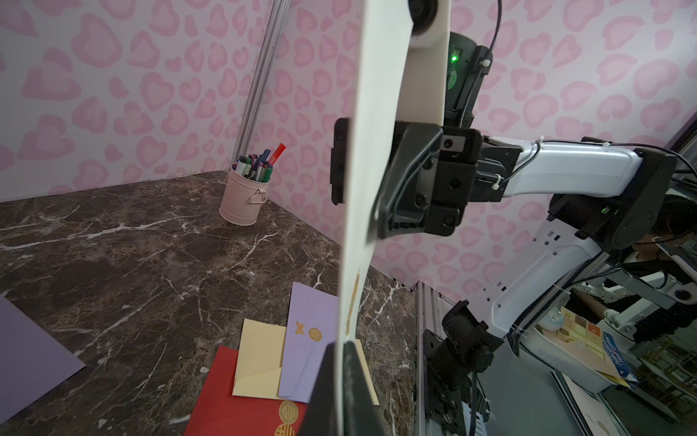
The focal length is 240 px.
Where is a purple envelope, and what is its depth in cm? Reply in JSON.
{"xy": [313, 314], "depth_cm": 46.9}
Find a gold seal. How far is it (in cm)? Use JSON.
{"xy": [316, 335], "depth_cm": 43.2}
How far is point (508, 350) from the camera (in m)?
0.676
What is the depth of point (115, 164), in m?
0.526
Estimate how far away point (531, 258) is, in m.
0.389
